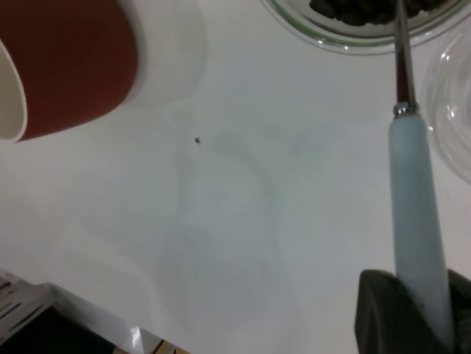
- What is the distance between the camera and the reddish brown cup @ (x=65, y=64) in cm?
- 24.6 cm
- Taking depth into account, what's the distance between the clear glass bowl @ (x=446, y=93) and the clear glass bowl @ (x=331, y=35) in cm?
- 8.1 cm
